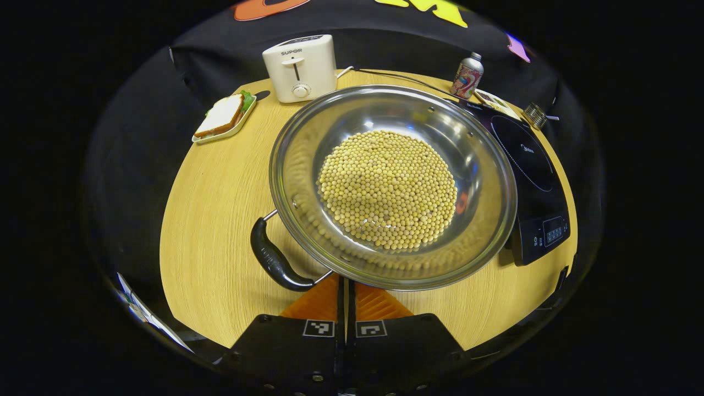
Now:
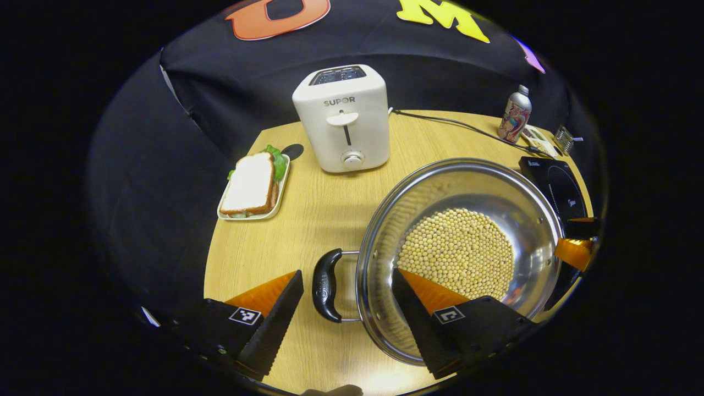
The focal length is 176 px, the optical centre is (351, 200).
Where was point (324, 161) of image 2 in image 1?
[279, 94]
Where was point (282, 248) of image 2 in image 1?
[235, 154]
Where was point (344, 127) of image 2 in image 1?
[294, 68]
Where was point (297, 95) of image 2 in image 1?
[265, 51]
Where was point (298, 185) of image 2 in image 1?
[259, 114]
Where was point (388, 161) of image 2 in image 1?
hidden
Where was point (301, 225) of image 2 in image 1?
[253, 138]
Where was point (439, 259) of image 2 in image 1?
[354, 154]
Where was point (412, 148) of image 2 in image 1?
hidden
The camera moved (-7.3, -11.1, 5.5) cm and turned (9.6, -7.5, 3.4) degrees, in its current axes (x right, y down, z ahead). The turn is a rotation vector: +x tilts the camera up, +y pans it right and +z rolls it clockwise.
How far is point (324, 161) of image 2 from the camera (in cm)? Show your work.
In image 1: (279, 94)
Lens distortion: too large to triangulate
Estimated depth ≈ 27.1 cm
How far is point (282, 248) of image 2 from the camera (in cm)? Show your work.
In image 1: (235, 154)
Lens distortion: too large to triangulate
Estimated depth ≈ 22.6 cm
